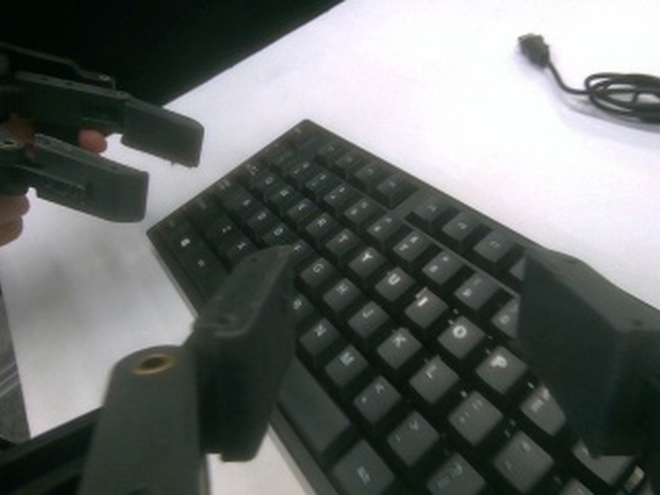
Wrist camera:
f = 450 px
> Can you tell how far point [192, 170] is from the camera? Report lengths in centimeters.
34.6 cm.
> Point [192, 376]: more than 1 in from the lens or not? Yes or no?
Yes.
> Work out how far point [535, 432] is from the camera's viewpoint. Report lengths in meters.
0.136 m.
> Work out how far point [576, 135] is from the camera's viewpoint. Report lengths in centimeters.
24.7 cm.
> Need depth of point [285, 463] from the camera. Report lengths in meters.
0.176 m.
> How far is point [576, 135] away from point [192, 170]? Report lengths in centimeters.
26.3 cm.
